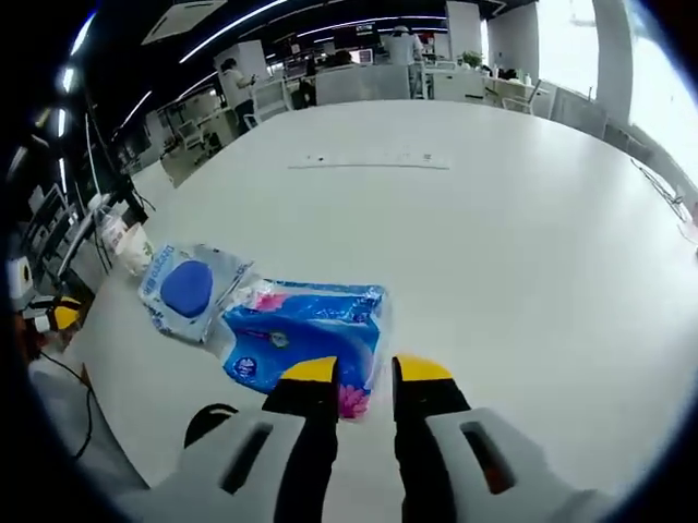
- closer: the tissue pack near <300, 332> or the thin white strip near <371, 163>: The tissue pack.
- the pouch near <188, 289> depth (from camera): 22.4 centimeters.
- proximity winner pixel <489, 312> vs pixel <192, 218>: Pixel <489, 312>.
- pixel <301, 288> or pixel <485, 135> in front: Pixel <301, 288>.
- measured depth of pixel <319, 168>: 39.0 centimeters.
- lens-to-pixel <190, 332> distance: 18.4 centimeters.
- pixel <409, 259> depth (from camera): 22.4 centimeters.
